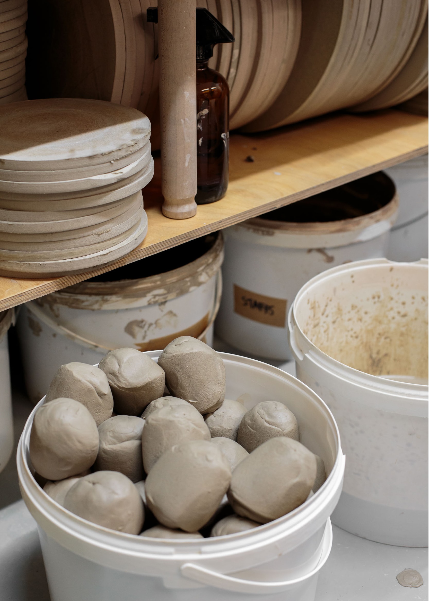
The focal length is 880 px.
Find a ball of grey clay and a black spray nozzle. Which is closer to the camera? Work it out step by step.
Ball of grey clay: at (187, 485), depth ≈ 79.0 cm
Black spray nozzle: at (203, 32), depth ≈ 101.4 cm
Comparison: 79.0 < 101.4
Closer: ball of grey clay
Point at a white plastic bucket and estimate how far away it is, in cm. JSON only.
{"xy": [123, 312], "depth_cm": 113.2}
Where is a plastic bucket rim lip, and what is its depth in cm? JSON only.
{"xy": [184, 542], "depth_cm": 76.0}
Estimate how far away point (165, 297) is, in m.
1.139
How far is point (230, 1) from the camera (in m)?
1.151
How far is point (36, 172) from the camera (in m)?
0.888
